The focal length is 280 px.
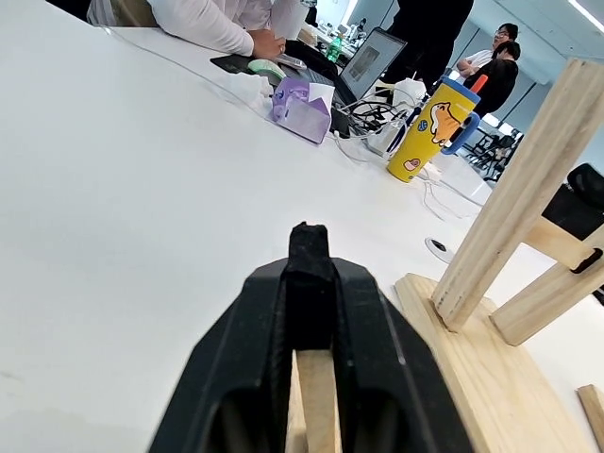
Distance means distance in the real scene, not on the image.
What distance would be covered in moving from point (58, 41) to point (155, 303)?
1.383ft

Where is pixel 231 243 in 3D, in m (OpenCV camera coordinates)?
(-0.067, -0.003, 0.250)

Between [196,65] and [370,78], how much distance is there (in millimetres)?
582

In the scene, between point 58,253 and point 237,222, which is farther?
point 237,222

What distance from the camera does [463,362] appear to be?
0.240 metres

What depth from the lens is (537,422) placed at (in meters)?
0.229

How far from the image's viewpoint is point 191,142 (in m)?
0.341

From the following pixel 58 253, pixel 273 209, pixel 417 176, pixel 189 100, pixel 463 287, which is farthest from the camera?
pixel 417 176

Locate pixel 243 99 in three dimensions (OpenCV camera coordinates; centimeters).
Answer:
(-11.6, -26.3, 51.1)

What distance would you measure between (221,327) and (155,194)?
0.739 feet

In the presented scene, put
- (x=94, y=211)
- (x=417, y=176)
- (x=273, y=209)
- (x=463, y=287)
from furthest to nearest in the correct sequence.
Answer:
(x=417, y=176) > (x=273, y=209) > (x=463, y=287) > (x=94, y=211)

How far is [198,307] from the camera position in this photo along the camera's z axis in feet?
0.629

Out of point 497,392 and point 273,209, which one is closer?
point 497,392

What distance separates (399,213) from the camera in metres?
0.494

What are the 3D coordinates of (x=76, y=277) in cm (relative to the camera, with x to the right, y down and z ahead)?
(-13.7, 1.8, 16.9)

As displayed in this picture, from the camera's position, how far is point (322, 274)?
0.078 metres

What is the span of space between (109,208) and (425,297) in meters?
0.288

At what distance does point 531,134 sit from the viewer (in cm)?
20.3

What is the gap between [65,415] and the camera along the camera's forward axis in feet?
0.407

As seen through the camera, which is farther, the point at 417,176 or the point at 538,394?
the point at 417,176

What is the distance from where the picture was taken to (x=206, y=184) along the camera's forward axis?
0.967 ft

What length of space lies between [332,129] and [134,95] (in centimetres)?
43.4

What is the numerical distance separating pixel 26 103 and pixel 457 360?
44.1 centimetres
